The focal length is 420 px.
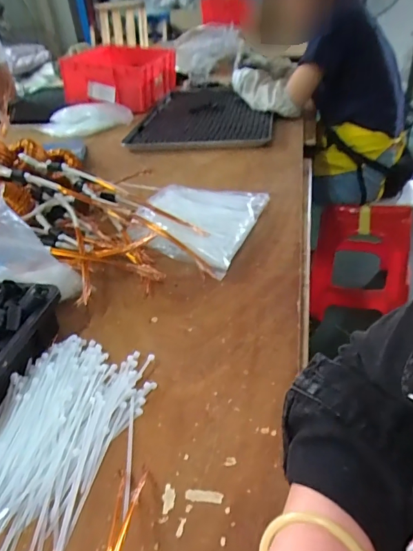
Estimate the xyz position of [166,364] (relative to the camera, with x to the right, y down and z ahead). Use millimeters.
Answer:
(-47, 104, 486)

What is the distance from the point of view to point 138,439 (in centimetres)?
40.7

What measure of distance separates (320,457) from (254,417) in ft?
0.46

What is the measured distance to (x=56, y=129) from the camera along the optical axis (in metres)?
1.23

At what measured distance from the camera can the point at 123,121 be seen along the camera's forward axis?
1293 millimetres

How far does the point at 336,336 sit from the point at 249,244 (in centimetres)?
100.8

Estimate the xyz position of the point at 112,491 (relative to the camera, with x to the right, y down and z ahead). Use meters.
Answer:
(-0.084, 0.191, 0.367)

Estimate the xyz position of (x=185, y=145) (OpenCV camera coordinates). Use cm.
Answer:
(-5.0, -31.7, 101.9)

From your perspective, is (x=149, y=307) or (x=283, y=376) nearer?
(x=283, y=376)

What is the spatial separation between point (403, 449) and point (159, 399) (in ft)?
0.82

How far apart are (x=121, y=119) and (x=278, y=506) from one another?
1198 mm

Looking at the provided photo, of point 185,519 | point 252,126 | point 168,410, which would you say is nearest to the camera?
point 185,519

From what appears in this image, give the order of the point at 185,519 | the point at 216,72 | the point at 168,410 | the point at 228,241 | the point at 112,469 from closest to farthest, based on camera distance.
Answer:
the point at 185,519 → the point at 112,469 → the point at 168,410 → the point at 228,241 → the point at 216,72

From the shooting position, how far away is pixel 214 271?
61.7cm

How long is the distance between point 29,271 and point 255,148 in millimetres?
681

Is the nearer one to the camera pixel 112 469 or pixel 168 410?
pixel 112 469

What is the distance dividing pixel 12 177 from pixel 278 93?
2.960 feet

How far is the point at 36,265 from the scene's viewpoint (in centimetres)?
50.7

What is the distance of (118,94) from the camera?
1.37 m

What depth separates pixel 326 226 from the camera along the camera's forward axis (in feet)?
4.93

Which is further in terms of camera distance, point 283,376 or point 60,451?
point 283,376

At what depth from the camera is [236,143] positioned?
3.350ft

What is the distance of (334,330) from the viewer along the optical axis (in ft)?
5.10
